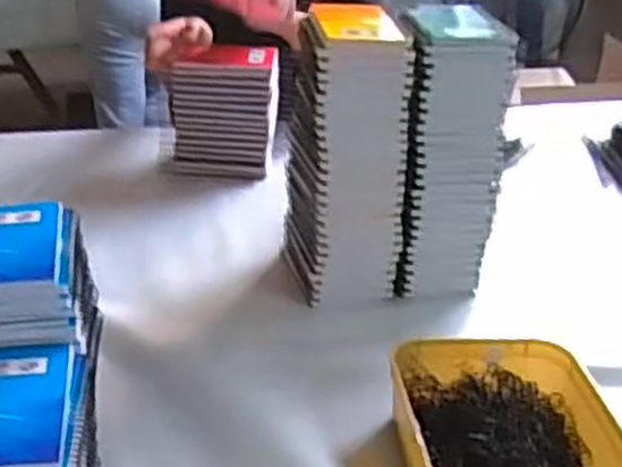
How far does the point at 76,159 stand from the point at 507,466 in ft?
2.674

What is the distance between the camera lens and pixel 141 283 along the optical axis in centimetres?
94.7

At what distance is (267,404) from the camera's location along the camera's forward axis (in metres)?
0.755

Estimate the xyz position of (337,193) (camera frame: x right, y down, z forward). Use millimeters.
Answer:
(24, -40, 874)

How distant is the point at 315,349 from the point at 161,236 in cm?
29.8

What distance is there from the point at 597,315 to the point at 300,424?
1.259 feet

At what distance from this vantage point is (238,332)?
0.863 m

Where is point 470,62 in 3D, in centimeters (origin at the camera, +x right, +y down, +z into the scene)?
(15.1, -16.4, 84.7)

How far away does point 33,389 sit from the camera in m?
0.589

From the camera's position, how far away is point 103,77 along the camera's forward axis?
2.571 meters

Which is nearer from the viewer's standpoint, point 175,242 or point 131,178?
point 175,242

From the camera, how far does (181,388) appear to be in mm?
765

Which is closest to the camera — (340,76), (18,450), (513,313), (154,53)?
(18,450)

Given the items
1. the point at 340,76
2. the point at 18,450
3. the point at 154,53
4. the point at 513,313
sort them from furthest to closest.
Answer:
the point at 154,53 → the point at 513,313 → the point at 340,76 → the point at 18,450

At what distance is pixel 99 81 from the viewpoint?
257.0cm

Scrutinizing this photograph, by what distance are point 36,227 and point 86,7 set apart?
2010 millimetres

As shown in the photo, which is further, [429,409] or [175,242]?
[175,242]

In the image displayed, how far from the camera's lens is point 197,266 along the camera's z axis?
0.993 metres

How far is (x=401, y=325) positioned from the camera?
90.8 centimetres

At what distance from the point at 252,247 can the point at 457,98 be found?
320mm

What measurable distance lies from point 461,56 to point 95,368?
458 millimetres

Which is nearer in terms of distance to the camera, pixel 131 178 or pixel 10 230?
pixel 10 230

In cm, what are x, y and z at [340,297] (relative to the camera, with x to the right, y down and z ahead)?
(3.0, 7.0, 92.1)
